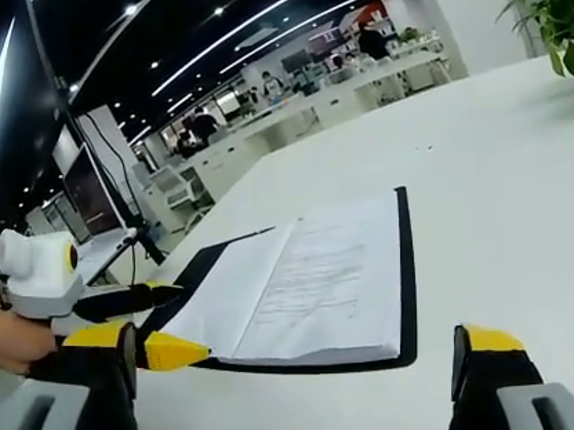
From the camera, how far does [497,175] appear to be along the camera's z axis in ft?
1.128

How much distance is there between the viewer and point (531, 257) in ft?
0.694

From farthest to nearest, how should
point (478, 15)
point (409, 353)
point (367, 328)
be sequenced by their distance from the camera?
point (478, 15)
point (367, 328)
point (409, 353)

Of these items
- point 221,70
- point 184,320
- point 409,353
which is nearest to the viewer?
point 409,353

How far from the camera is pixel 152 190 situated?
339.7 cm

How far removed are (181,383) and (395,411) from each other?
10.38 inches

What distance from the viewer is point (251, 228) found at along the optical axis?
0.643 m

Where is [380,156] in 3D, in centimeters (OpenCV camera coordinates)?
(21.2, -13.3, 63.2)

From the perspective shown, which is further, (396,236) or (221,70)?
(221,70)

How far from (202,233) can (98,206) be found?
0.303 meters

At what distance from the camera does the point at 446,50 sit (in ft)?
7.602

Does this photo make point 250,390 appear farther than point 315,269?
No

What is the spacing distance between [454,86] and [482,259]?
0.874 metres

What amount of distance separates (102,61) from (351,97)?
328.7cm

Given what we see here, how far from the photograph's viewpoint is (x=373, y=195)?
48.8cm

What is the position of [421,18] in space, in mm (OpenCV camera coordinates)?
(2957, -4267, 4807)

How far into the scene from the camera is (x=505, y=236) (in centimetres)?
25.5

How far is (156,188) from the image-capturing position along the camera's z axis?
3359mm

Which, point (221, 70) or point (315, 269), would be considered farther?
point (221, 70)

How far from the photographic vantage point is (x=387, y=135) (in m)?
0.730

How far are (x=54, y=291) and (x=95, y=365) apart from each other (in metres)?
0.140

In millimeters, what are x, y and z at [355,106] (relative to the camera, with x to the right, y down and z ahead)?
(577, -909, 2291)

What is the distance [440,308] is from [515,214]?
0.510 feet
